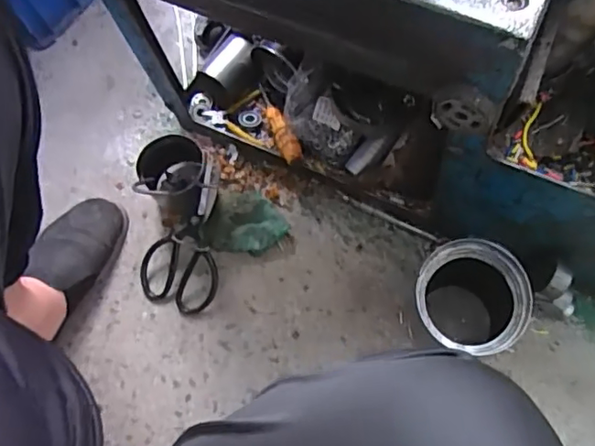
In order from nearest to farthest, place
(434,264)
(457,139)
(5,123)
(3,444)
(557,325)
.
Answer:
(3,444) → (5,123) → (457,139) → (434,264) → (557,325)

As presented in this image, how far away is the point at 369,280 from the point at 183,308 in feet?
0.82

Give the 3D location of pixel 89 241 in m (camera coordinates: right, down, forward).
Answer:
(-0.274, 0.020, 0.804)

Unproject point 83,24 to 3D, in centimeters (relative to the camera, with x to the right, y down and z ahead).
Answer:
(-37.0, -35.0, 100.2)

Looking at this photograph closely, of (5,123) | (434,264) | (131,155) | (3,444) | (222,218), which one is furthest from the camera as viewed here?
(131,155)

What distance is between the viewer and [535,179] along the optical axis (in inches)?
20.89

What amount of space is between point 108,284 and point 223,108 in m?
0.29

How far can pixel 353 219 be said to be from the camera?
0.81 meters

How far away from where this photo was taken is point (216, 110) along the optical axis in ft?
2.84

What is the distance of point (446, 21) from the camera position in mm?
393

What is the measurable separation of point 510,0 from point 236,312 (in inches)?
21.49

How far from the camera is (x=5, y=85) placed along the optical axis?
45.8 cm

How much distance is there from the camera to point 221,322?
787 millimetres

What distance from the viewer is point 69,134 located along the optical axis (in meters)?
0.92

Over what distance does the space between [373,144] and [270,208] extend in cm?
16.7

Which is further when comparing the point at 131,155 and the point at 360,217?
the point at 131,155

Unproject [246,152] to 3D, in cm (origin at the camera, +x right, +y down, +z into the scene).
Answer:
(-7.3, -10.7, 84.7)

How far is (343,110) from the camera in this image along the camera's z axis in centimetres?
77.6

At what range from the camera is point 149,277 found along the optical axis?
81.7 cm

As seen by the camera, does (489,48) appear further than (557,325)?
No

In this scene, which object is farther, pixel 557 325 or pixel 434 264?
pixel 557 325

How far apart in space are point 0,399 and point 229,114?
2.018ft

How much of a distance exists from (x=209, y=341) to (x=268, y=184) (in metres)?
0.23
